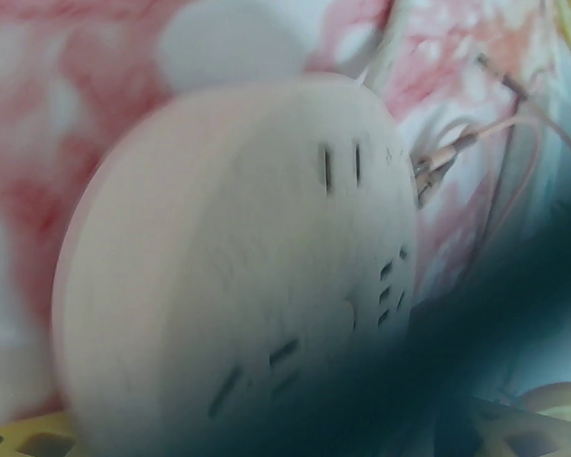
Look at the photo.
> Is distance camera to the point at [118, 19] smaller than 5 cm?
No.
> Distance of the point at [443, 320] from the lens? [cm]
22.4 cm.
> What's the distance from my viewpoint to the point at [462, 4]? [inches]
7.2 in.
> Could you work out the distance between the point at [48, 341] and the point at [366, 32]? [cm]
13.1 cm.
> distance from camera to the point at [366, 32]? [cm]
13.0 cm.
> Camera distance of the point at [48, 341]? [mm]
77 mm.
